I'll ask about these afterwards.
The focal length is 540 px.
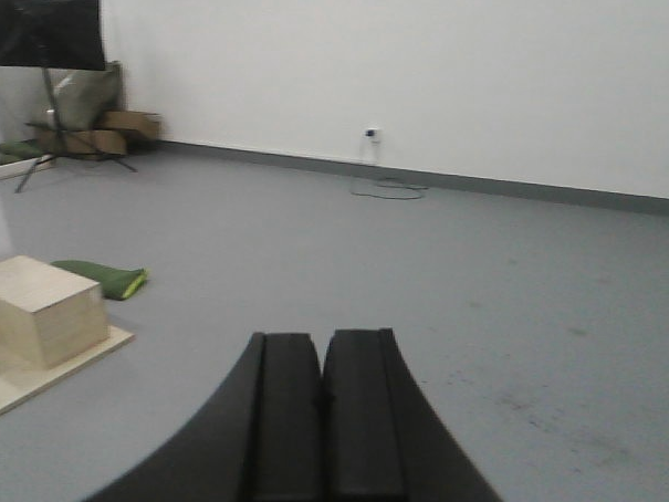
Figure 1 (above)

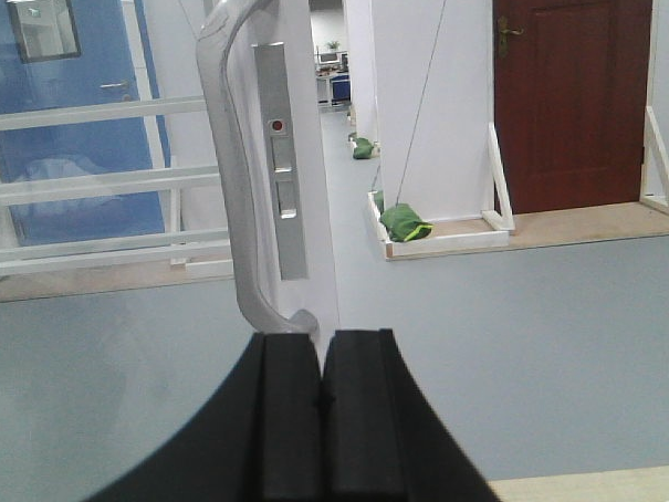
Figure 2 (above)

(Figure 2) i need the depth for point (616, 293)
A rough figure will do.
7 ft.

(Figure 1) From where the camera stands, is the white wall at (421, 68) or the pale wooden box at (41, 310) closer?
The pale wooden box.

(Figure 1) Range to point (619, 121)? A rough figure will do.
10 ft.

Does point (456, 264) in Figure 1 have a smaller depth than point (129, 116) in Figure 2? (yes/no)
No.

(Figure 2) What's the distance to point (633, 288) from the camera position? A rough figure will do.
8 ft.

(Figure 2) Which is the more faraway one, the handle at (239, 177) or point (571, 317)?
Point (571, 317).

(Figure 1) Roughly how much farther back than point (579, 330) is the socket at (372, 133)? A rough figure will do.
6 ft.

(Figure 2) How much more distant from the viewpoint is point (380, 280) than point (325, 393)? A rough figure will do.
8 ft.

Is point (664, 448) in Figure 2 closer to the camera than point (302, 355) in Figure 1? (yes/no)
No.

